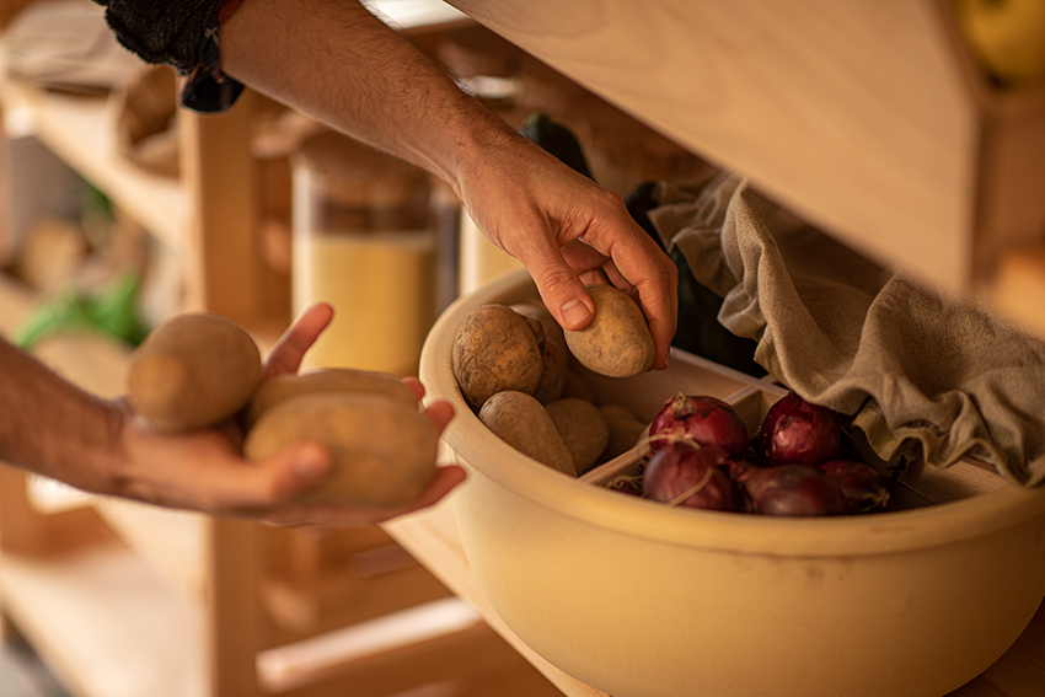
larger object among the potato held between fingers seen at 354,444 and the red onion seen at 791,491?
the potato held between fingers
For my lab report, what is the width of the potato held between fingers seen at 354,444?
approx. 60 mm
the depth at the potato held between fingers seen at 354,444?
approx. 797 mm
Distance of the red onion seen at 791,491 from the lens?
approx. 865 mm
